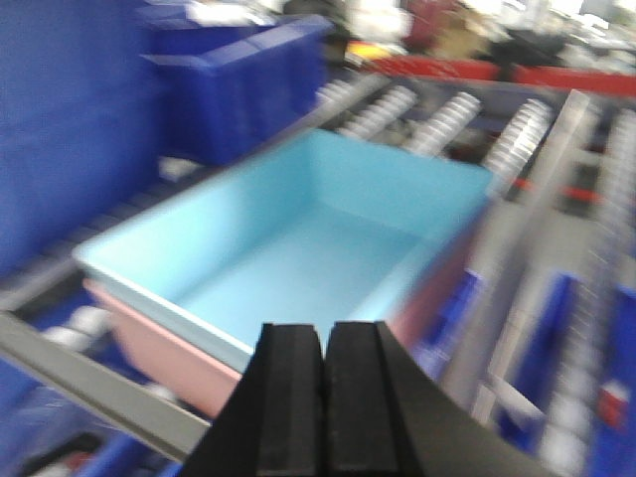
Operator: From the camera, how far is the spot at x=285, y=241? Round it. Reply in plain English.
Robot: It's 0.63 metres away.
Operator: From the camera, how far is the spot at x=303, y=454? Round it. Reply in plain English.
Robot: It's 0.07 metres away.
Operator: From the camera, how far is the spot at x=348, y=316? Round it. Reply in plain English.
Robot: It's 0.51 metres away.
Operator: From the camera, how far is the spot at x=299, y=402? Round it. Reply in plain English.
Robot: It's 0.09 metres away.
